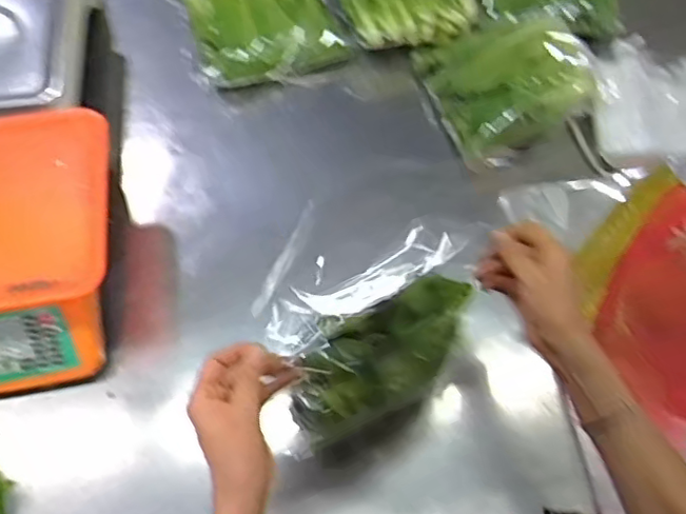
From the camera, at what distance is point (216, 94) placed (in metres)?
0.823

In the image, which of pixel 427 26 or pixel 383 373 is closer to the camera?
pixel 383 373

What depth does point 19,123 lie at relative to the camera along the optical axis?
71.8 cm

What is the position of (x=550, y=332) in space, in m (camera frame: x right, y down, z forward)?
(0.167, 0.061, 0.514)

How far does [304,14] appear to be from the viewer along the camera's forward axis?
817 mm

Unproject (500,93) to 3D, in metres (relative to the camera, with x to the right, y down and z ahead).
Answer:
(0.171, -0.179, 0.696)

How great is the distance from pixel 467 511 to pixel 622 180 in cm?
39.3

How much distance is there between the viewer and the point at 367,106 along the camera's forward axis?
2.802 feet

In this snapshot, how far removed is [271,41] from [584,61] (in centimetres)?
37.4

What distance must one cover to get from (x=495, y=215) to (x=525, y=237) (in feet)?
0.700

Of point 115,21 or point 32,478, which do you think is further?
point 115,21

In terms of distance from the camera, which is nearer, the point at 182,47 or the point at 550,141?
the point at 550,141

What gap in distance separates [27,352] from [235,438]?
0.307 m

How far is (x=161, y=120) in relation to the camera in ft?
2.839

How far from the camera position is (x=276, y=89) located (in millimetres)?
841

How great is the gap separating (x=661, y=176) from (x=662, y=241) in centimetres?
7.2

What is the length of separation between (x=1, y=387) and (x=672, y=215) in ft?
2.389

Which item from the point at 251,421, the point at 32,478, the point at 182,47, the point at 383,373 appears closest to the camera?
the point at 251,421

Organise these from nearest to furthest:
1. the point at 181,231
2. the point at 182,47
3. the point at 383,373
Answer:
the point at 383,373 → the point at 181,231 → the point at 182,47

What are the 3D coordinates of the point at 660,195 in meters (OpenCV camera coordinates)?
(0.348, -0.068, 0.694)

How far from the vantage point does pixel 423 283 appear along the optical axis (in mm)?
539

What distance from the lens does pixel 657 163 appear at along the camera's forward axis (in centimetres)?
70.0

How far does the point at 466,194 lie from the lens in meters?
0.764
